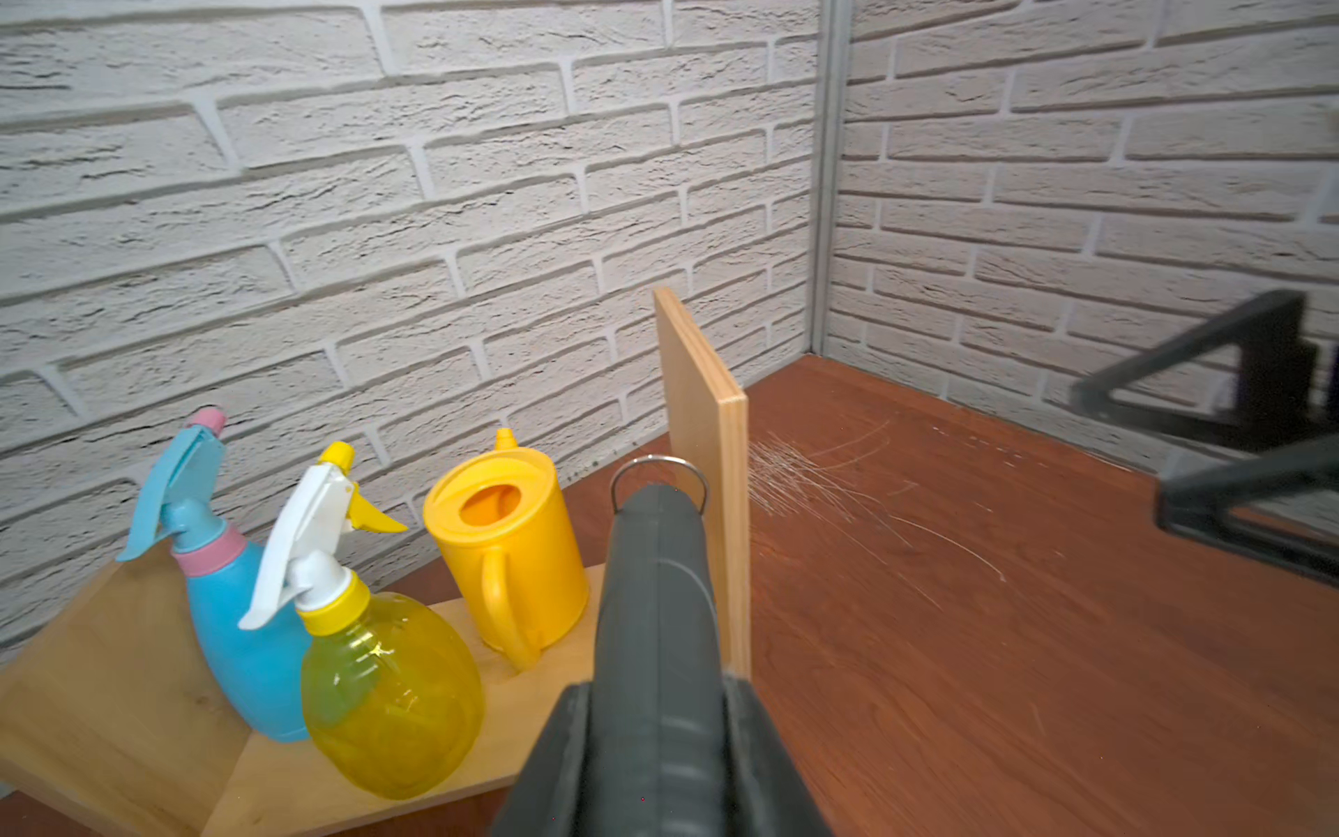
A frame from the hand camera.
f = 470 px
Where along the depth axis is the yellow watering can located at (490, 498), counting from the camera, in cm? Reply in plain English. It's 33.8cm away.
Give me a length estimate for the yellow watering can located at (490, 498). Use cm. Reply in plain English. I'd put the yellow watering can located at (490, 498) at 14.2cm.
